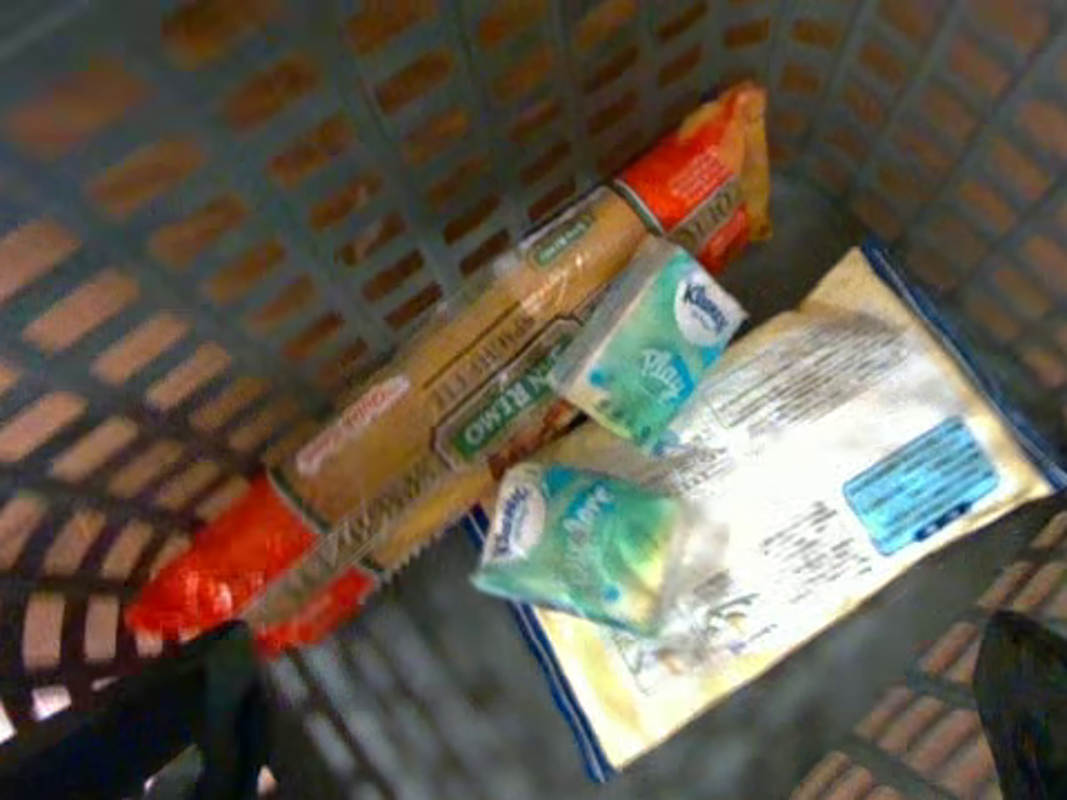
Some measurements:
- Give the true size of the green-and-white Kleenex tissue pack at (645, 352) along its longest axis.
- It comes to about 0.074m.
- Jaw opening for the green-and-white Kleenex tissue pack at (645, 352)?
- I'd put it at 0.050m.
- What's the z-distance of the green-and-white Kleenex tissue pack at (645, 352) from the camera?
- Close to 0.287m.
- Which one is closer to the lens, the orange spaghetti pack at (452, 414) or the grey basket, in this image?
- Pretty sure it's the grey basket.
